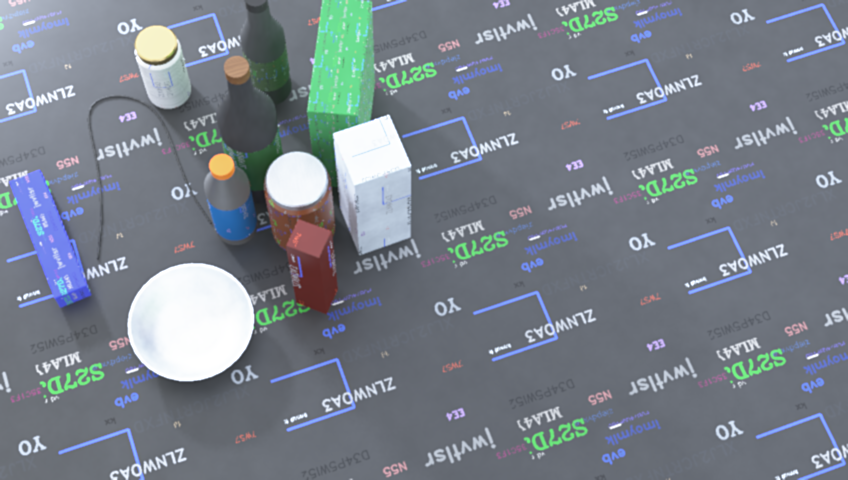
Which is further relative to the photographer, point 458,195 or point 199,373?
point 458,195

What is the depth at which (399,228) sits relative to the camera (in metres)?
1.966

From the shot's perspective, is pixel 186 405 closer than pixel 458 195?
Yes

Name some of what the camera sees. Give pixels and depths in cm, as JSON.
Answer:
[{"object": "box", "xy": [341, 76], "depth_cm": 186.7}]

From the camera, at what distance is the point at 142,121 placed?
2.076 metres

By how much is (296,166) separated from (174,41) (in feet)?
0.863

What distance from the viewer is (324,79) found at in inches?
73.44

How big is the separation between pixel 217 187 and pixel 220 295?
167mm

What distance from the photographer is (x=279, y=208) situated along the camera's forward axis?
187.3cm

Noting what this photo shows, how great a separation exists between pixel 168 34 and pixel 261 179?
0.769 feet

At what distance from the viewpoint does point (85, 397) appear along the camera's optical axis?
1909 mm

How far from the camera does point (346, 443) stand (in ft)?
6.193

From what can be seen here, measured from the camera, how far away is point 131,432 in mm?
1890

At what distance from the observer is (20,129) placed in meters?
2.068

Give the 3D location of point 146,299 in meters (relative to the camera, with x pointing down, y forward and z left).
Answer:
(0.078, 1.937, 0.365)

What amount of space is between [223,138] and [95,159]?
0.260 metres

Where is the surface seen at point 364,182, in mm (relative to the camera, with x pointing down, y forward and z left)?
(-70, 1803, 73)
